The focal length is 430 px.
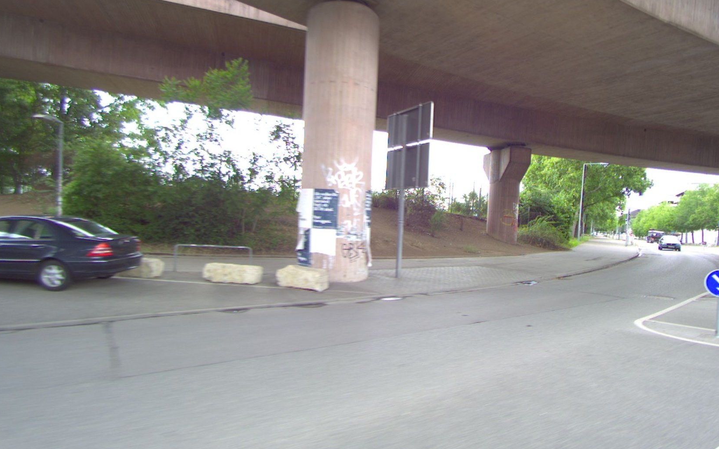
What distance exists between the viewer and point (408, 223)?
24122 mm

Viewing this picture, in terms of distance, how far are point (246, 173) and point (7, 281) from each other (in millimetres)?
11709

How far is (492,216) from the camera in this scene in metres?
28.0

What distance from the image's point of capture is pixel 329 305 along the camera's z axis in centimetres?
820

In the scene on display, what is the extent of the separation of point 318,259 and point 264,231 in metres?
7.73

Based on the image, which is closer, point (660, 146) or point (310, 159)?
point (310, 159)

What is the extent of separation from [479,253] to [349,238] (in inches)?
407

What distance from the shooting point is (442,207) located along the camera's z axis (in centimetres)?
2755

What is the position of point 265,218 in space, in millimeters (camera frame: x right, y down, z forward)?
(-4153, -244, 19330)

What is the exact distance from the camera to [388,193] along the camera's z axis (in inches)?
1148

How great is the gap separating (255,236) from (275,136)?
4.20 m

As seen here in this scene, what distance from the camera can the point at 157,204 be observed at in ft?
56.8

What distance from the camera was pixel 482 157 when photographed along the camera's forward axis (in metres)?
30.0

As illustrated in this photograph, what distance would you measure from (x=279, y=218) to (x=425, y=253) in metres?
6.93

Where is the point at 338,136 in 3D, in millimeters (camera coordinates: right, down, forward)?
(-536, -2168, 11140)

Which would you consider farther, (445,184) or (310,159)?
(445,184)

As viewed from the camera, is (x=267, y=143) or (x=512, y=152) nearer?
(x=267, y=143)

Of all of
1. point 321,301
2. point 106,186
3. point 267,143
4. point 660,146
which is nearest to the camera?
point 321,301

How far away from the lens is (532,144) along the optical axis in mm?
28576

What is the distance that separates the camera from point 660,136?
28192 mm

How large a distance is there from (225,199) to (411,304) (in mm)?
9737

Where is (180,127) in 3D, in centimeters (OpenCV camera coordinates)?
(-623, -326, 1539)

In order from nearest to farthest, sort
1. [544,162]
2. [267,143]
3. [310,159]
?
[310,159] < [267,143] < [544,162]
